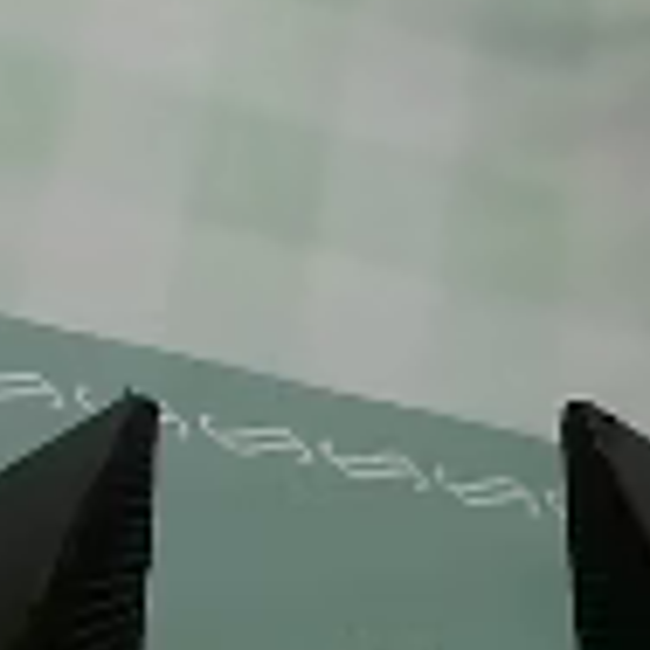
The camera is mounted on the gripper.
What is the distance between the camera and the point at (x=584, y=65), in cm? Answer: ~51.8 cm.
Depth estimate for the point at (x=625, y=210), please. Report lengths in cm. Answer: ~50.8 cm.
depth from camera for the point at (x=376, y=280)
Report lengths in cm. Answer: ~48.0 cm.
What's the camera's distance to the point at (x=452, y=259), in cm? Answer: ~48.8 cm.
